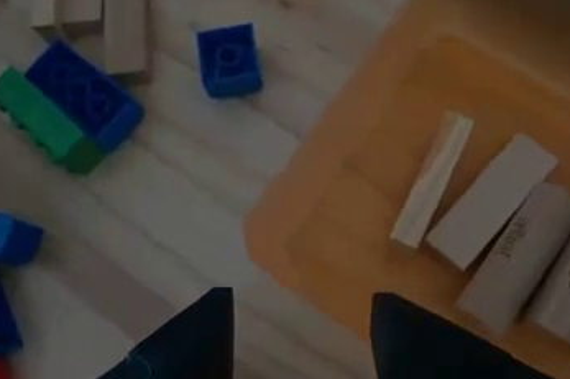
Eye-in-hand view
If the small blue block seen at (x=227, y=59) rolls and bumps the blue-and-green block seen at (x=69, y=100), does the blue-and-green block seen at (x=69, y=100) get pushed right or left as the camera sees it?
left
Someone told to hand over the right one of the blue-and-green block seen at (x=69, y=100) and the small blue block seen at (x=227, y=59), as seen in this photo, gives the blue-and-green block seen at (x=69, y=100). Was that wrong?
yes
